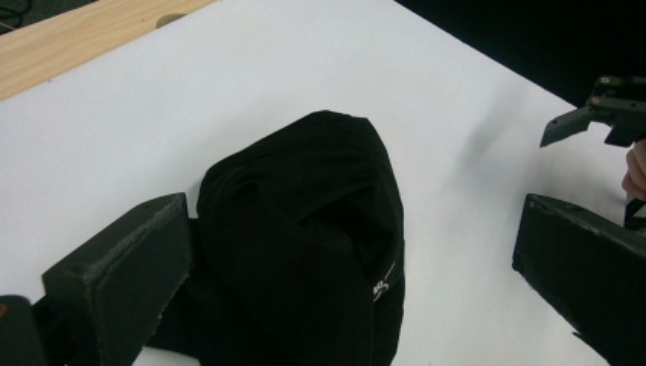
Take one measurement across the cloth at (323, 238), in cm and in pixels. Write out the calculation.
Real size: about 12.6 cm
Edges: (198, 238), (402, 238)
Size in the image = 402 - 198 = 204 px
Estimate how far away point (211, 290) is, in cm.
19.2
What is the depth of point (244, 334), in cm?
18.5
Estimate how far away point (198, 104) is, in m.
0.30
